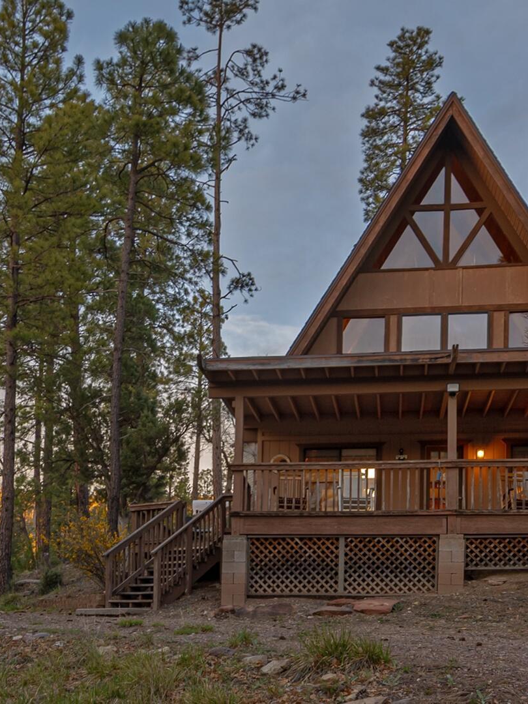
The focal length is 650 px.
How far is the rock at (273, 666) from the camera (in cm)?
670.0
